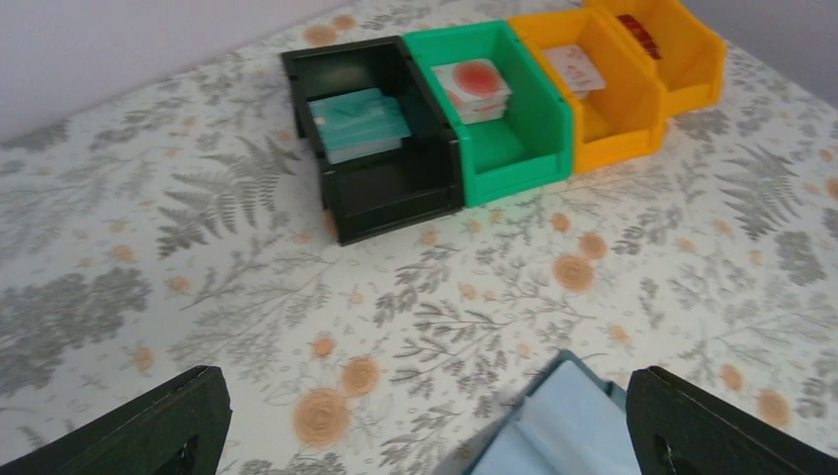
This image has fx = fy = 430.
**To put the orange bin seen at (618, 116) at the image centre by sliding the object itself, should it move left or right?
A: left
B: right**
A

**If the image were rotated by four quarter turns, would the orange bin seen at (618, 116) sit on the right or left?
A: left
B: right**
B

